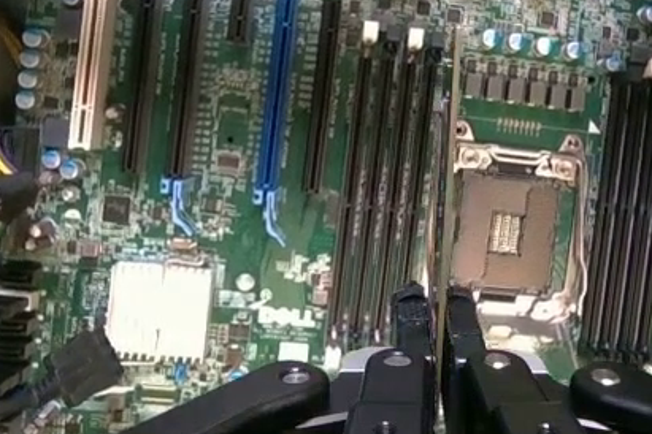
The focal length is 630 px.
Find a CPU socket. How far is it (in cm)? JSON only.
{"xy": [511, 225], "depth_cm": 30.2}
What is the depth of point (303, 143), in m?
0.29
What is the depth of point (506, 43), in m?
0.30
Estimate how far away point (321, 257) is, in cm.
29.5
